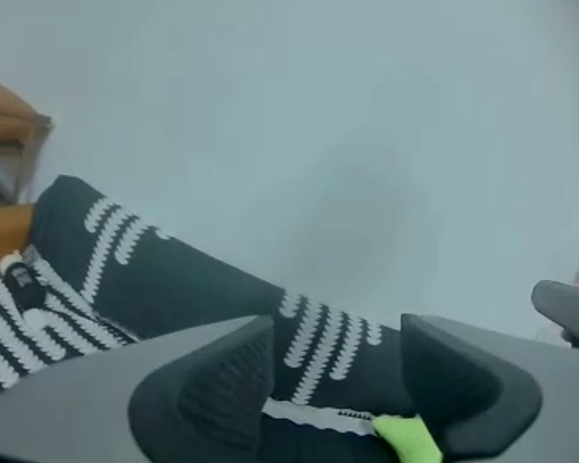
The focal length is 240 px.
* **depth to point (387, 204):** 68.2 cm
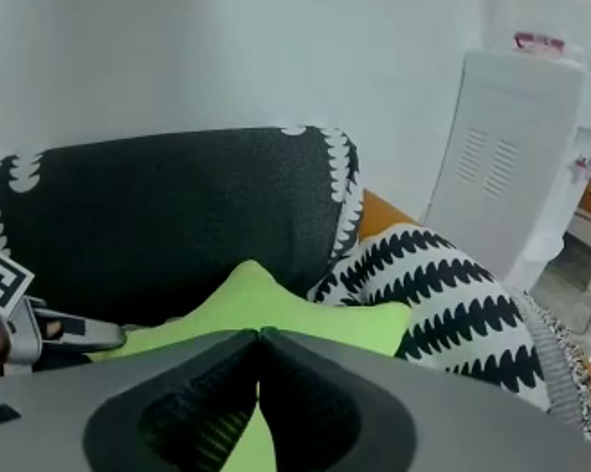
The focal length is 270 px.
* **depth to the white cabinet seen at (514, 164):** 49.8 cm
